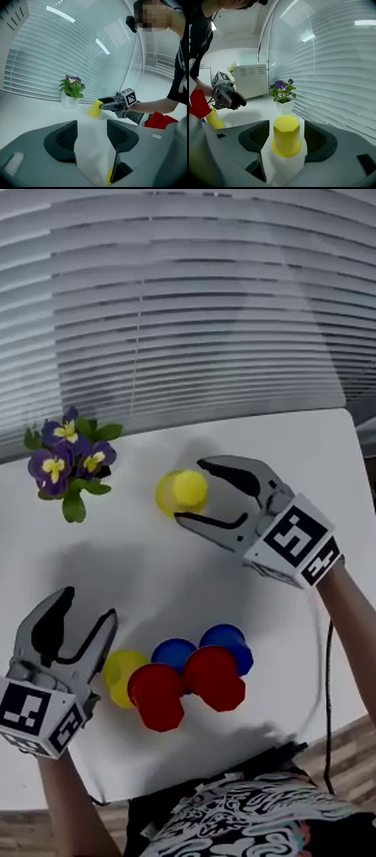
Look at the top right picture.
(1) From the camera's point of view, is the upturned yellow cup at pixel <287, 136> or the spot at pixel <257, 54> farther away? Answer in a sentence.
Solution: Of the spot at pixel <257, 54> and the upturned yellow cup at pixel <287, 136>, the more remote from the camera is the spot at pixel <257, 54>.
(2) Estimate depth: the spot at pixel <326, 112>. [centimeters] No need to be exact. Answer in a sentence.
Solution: The depth of the spot at pixel <326, 112> is 14 centimeters.
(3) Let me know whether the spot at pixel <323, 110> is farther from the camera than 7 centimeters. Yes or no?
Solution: Yes.
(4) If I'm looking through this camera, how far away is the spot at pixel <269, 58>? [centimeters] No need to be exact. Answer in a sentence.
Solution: The estimated depth of the spot at pixel <269, 58> from the camera is 57 centimeters.
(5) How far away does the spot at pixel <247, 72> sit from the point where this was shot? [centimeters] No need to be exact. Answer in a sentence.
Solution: In camera coordinates, the spot at pixel <247, 72> has a depth of 36 centimeters.
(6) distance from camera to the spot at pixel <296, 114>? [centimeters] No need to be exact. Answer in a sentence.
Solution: The depth of the spot at pixel <296, 114> is 23 centimeters.
